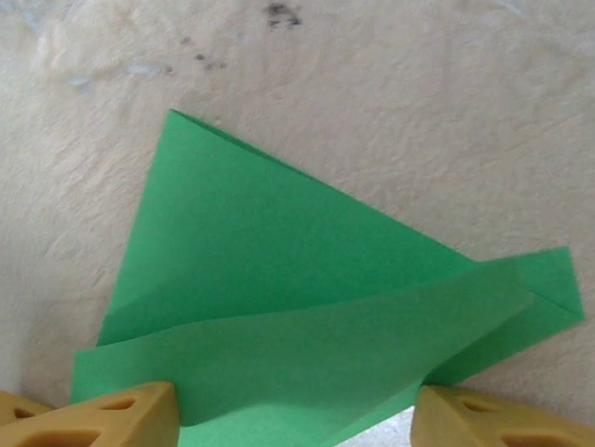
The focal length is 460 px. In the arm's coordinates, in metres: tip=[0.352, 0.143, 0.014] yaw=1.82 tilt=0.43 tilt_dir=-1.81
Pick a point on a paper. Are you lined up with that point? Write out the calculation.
Paper: at (305, 313)
Where the gripper would land: (301, 402)
Offset right in the picture ~ 0.002 m
Offset up in the picture ~ 0.022 m
Picture right, in the arm's axes = (cos(yaw), sin(yaw)) = (cos(1.82), sin(1.82)) = (-0.247, 0.969)
Picture up, in the arm's axes = (-sin(yaw), cos(yaw)) = (-0.969, -0.247)
Move = offset right * picture right + offset up * picture up = 0.002 * (-0.247, 0.969) + 0.022 * (-0.969, -0.247) = (-0.022, -0.003) m
Target = tip + move = (0.352, 0.143) + (-0.022, -0.003) = (0.330, 0.140) m
Length of the move = sqrt((-0.022)**2 + (-0.003)**2) = 0.022 m
Lined up (within 0.02 m)? 0.022 >= 0.02, so no
